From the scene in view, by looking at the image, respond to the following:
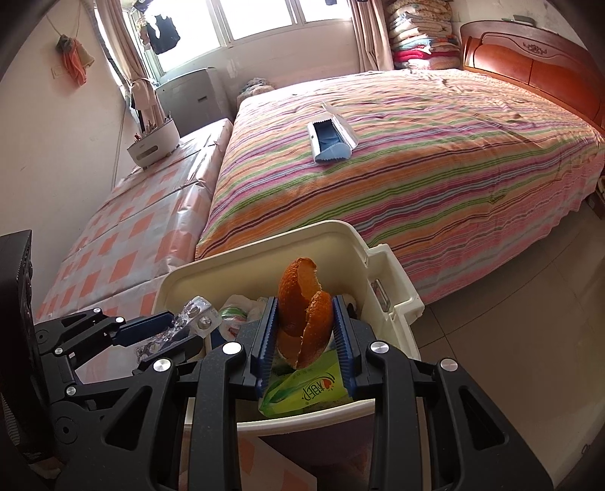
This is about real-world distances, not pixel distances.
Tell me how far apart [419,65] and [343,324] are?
8.364 ft

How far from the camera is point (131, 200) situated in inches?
19.94

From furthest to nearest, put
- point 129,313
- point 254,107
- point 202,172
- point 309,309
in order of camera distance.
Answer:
point 254,107 → point 202,172 → point 129,313 → point 309,309

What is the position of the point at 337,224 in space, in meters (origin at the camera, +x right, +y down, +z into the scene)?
(0.032, -0.023, 0.218)

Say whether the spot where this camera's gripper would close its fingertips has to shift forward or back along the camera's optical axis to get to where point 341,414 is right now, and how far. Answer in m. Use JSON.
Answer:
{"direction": "back", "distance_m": 0.020}

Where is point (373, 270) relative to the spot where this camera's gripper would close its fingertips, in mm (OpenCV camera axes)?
(57, -18, 59)

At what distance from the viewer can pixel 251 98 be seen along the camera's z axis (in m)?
1.16

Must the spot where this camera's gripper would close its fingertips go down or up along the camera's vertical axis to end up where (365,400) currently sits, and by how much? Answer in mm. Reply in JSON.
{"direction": "down", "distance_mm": 54}

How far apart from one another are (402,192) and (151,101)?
5.859ft

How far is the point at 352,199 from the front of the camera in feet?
0.93

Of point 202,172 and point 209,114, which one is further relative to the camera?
point 209,114

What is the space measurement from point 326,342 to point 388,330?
0.286 ft

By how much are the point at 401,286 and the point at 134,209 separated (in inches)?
22.39

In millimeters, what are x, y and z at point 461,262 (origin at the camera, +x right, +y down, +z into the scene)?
(335, 30, 411)

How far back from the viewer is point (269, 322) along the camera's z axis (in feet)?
0.32

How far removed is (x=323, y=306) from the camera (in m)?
0.10

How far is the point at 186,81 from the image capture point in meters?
1.47

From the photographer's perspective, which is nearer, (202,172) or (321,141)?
(321,141)

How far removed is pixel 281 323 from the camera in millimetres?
106

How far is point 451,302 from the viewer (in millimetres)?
555

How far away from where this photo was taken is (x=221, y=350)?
0.248 feet

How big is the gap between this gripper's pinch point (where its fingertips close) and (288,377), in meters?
0.12

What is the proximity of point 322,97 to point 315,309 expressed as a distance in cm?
77.6

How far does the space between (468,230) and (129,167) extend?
165.2 cm

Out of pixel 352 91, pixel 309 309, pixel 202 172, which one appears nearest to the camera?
pixel 309 309

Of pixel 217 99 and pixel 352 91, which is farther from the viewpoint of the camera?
pixel 217 99

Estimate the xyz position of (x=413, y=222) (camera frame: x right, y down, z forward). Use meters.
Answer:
(0.165, -0.038, 0.322)
